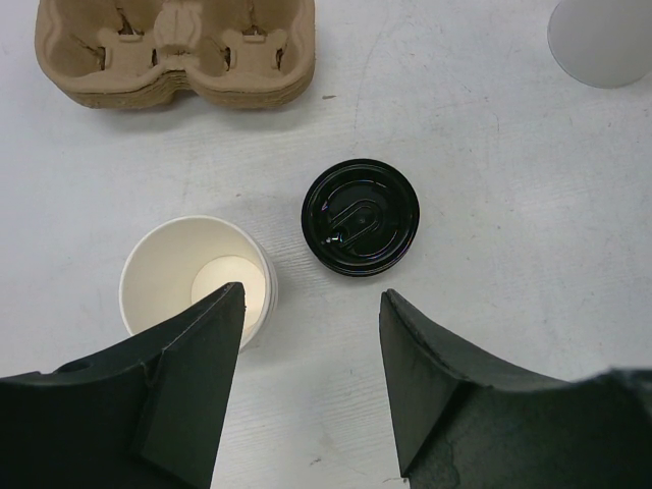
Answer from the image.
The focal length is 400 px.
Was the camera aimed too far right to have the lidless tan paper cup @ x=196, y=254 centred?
yes
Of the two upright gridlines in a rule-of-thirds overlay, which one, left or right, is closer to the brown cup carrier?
left
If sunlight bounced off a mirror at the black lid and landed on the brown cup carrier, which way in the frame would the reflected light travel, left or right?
left
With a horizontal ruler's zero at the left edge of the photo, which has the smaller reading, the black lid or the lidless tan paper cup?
the lidless tan paper cup
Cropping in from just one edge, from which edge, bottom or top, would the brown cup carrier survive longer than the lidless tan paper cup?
bottom
